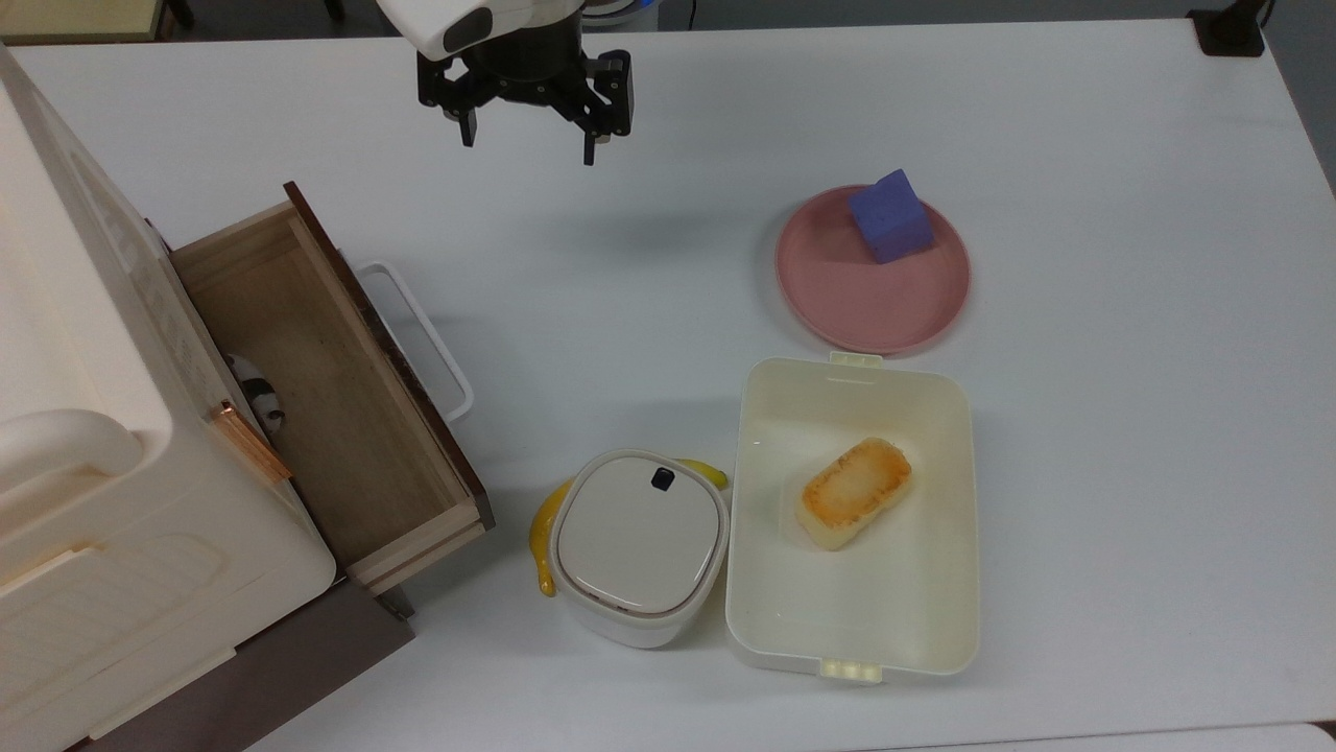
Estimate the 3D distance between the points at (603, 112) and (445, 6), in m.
0.182
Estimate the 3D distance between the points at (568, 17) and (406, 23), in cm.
10.3
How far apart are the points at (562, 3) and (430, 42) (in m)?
0.081
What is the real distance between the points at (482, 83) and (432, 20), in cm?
12.9
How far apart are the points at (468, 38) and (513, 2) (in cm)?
3.3
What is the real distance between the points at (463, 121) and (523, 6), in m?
0.172
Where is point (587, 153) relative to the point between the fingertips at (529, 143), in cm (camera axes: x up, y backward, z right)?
-1.1, 1.7, 4.6
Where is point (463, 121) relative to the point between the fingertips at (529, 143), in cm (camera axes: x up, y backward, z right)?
0.7, 3.4, -4.3
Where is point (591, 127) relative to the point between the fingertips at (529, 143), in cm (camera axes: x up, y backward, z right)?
0.0, 4.7, 5.1
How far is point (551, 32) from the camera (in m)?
0.564
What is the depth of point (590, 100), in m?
0.672
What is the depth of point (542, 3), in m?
0.529
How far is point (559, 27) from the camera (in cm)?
56.5
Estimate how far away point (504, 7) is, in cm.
52.0
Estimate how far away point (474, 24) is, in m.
0.520
